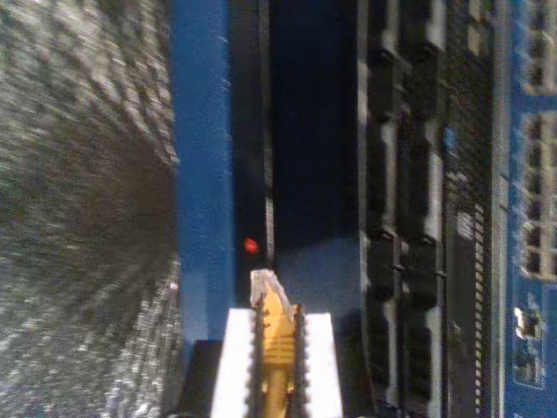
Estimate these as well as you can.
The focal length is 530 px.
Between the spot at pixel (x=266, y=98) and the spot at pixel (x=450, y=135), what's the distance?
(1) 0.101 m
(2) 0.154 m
(2) 0.154 m
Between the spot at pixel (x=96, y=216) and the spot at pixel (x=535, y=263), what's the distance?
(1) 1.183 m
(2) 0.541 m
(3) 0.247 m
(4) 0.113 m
(3) 0.247 m
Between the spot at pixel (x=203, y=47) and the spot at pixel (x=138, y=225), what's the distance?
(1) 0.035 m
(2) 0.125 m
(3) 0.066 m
(2) 0.125 m
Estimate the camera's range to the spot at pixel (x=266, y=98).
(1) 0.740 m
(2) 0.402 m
(2) 0.402 m
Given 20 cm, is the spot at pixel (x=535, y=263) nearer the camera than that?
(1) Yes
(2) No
(2) No
